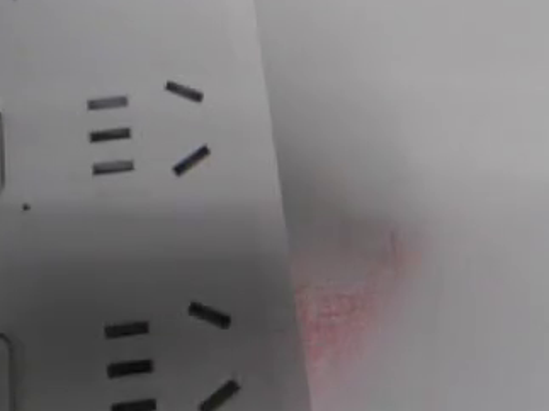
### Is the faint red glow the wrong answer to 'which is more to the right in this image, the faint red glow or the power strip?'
no

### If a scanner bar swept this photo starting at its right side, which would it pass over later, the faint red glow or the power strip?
the power strip

